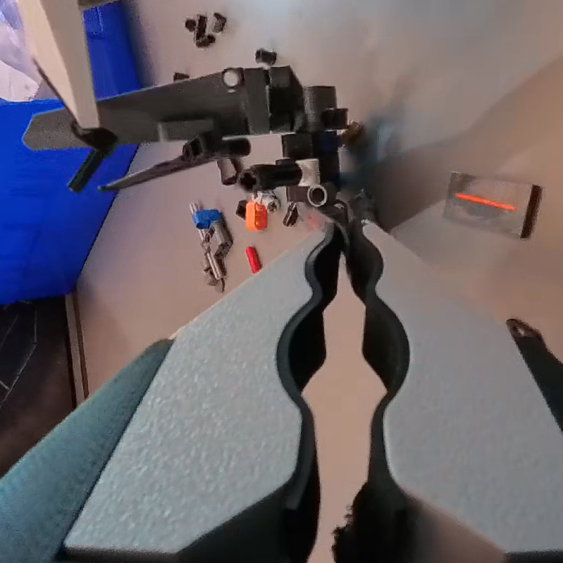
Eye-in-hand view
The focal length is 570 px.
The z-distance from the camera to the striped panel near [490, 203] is 170 millimeters.
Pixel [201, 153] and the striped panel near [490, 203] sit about 97 millimeters from each other.
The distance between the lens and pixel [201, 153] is 197 millimeters.
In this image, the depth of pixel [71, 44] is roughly 176 millimeters.
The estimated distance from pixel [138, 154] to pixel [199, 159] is 247 millimeters.
